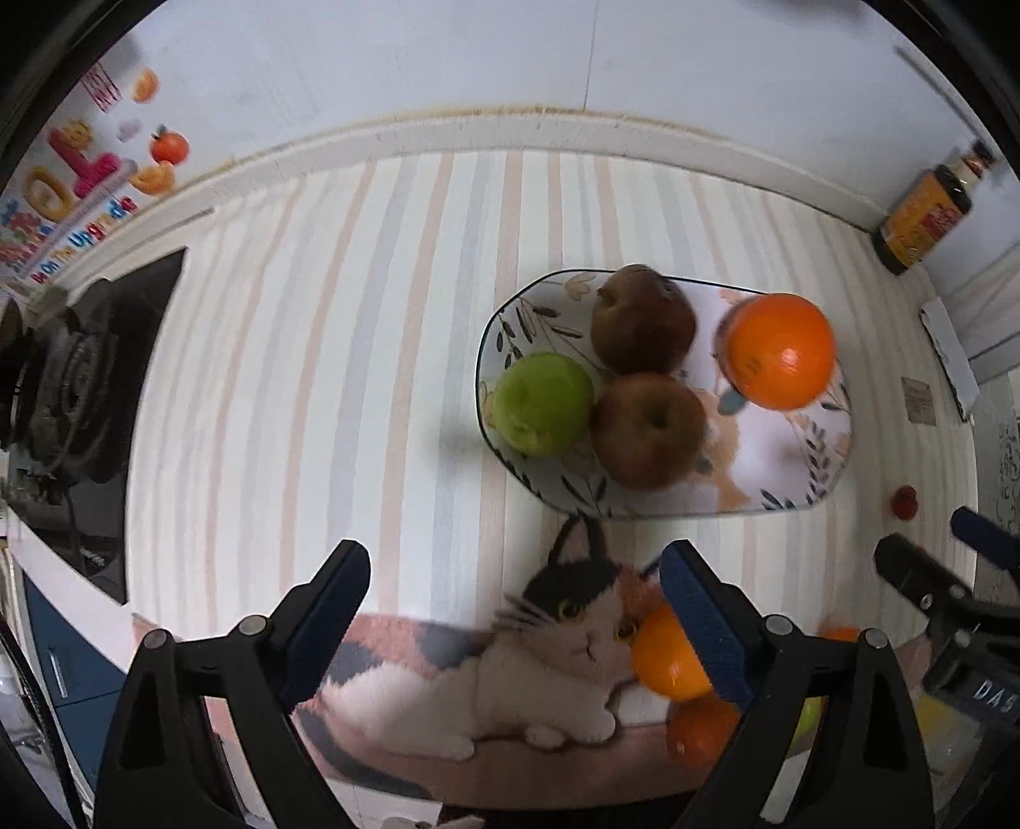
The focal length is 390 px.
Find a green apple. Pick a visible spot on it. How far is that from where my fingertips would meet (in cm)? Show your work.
Where the fingertips would meet: at (511, 535), depth: about 13.1 cm
Green apple: at (543, 398), depth: about 18.9 cm
Ahead = object depth - fingertip depth = 18.9 - 13.1 = 5.8 cm
Right of the fingertips: about 1.5 cm
Down from the fingertips: about -5.1 cm
Straight-line distance = sqrt(ahead^2 + right^2 + down^2) = sqrt(5.8^2 + 1.5^2 + (-5.1)^2) = 7.9 cm
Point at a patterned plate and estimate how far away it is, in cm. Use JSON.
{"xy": [763, 458], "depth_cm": 23.1}
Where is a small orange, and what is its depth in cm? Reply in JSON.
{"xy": [702, 726], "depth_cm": 16.4}
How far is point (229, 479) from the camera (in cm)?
24.5
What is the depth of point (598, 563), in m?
0.229
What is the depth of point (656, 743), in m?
0.198
